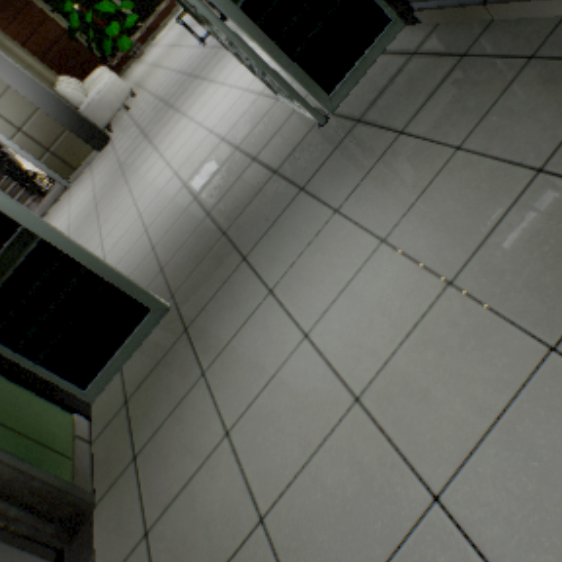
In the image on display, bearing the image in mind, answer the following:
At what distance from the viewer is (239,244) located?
366 cm

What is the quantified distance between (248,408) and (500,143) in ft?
4.76

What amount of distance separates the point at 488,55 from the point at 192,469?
2.23 m

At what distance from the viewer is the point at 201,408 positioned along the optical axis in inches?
115

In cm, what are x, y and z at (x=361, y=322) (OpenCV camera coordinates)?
(31, 14, 237)

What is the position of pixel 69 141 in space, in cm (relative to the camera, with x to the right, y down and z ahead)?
(-332, -226, 982)

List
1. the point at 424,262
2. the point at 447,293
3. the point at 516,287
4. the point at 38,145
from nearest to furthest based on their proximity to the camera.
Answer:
the point at 516,287 < the point at 447,293 < the point at 424,262 < the point at 38,145

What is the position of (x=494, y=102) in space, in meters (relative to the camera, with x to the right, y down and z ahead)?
(0.90, -0.76, 2.50)

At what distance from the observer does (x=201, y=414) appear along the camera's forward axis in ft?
9.49

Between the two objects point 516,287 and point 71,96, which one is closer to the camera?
point 516,287

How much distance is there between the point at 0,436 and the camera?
10.2 ft

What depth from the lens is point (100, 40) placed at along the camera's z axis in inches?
595

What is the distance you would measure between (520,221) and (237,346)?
58.1 inches

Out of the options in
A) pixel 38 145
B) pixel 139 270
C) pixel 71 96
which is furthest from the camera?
pixel 71 96

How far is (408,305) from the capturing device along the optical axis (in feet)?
7.29

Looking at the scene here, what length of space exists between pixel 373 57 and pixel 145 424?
8.04ft

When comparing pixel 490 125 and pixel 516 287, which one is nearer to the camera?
pixel 516 287

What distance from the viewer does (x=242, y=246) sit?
11.8ft

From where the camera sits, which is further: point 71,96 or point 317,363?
point 71,96

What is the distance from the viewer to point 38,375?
3.77 meters

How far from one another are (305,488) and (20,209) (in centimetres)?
222

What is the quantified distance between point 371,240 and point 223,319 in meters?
0.99

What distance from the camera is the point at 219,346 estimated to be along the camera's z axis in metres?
3.13
